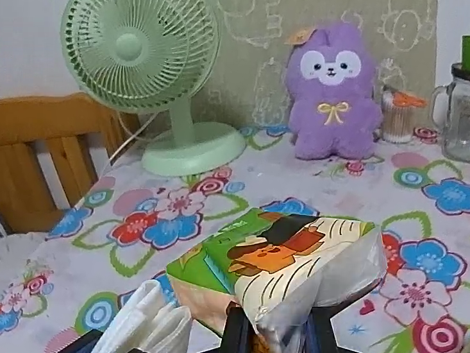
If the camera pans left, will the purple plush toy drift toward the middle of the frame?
no
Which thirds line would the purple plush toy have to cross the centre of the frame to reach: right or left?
left
